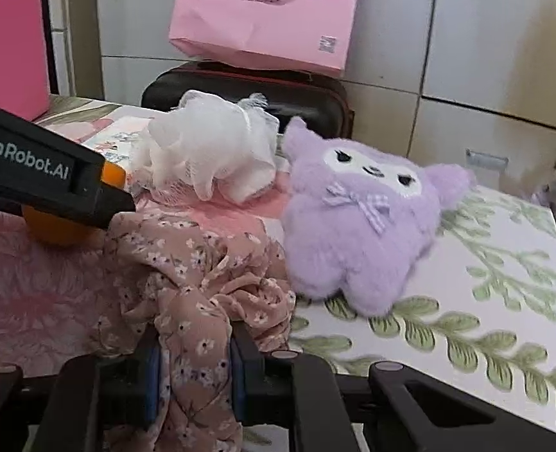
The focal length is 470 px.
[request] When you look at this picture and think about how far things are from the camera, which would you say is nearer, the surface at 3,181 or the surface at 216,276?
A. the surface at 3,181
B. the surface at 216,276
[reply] A
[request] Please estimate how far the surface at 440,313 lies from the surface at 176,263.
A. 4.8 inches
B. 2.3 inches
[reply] A
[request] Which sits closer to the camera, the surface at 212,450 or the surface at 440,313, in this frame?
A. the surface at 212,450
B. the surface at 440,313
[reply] A
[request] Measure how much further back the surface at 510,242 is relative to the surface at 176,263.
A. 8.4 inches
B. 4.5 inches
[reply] B
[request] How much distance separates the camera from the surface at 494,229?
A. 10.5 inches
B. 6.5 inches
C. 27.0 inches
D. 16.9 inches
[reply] A
